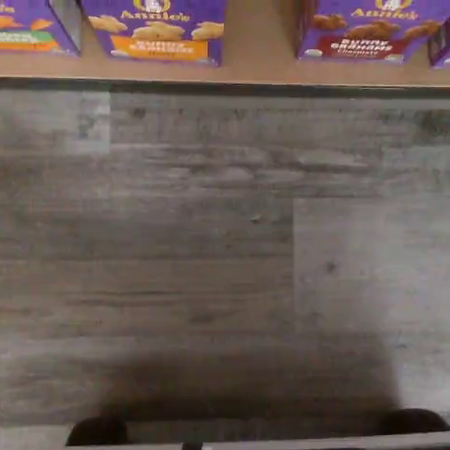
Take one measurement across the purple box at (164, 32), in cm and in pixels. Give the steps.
True size: about 13.5 cm
Opposite edges: (97, 32), (223, 32)
Apparent size = 223 - 97 = 126 px
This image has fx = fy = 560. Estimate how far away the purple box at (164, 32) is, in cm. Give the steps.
Depth = focal length * true size / apparent size = 560 * 13.5 / 126 = 60.0 cm
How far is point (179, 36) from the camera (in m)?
0.61
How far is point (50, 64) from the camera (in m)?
0.69
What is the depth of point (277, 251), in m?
0.77
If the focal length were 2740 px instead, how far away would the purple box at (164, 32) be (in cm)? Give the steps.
Depth = focal length * true size / apparent size = 2740 * 13.5 / 126 = 293.6 cm
